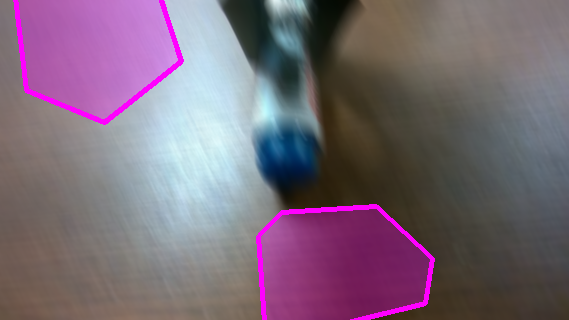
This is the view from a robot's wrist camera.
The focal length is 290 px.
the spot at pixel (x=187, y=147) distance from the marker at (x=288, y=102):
1.3 inches.
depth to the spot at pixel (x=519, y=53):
3.5 inches.
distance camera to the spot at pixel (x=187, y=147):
3.2 inches.
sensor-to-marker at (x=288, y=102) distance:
2.6 inches.
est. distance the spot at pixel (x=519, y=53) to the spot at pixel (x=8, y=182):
6.2 inches.
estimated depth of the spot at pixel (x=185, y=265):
2.5 inches.
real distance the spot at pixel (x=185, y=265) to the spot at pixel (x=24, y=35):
5.6 inches.
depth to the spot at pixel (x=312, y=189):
2.8 inches.
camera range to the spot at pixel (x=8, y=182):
3.2 inches.
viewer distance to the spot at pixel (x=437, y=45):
3.7 inches.
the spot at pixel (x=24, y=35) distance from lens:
5.1 inches.
